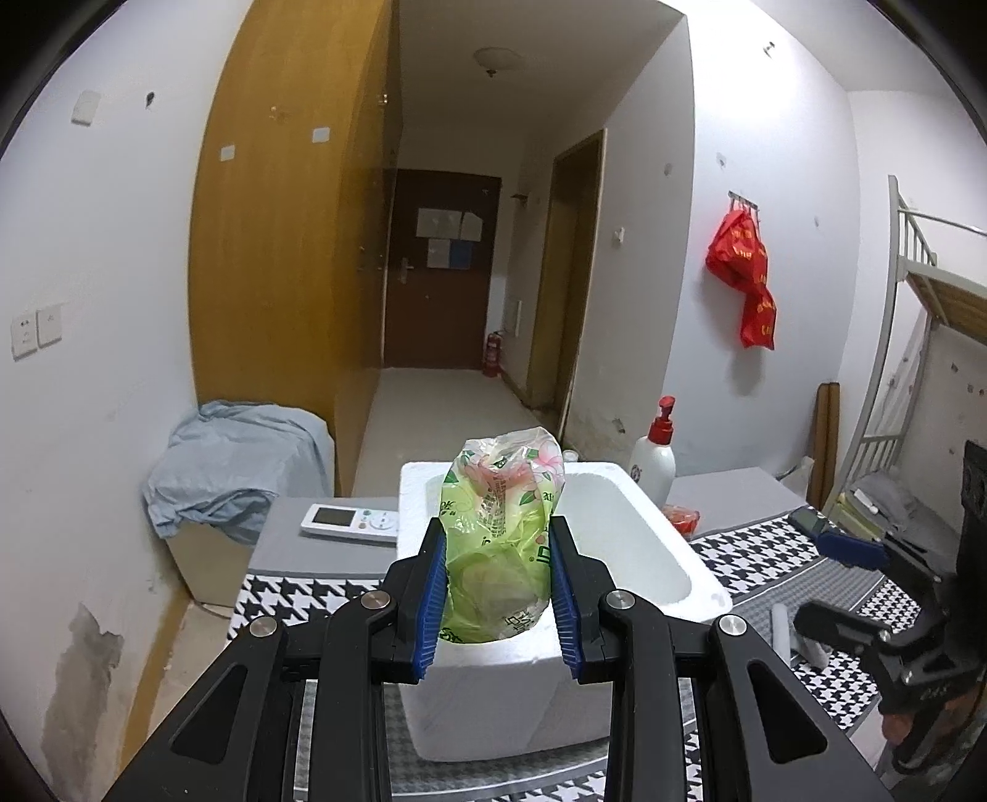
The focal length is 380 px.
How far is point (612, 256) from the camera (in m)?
1.771
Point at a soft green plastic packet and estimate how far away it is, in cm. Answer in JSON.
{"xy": [501, 488], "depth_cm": 12.6}
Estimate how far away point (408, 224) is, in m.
3.250
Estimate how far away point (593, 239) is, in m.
1.941
